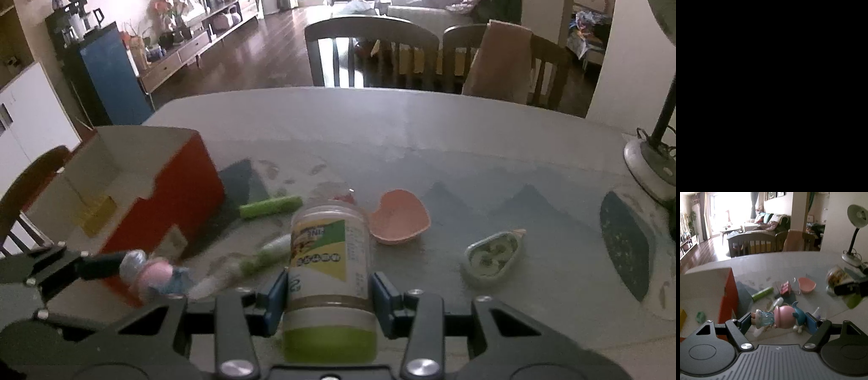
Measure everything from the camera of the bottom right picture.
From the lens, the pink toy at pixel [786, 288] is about 14.2 in away.
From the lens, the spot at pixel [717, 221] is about 141.1 in away.
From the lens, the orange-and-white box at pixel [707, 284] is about 12.2 in away.
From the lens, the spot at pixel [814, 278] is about 17.4 in away.
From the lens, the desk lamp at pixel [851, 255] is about 24.8 in away.
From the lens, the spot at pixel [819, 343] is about 2.3 in away.
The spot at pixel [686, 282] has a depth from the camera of 11.2 in.
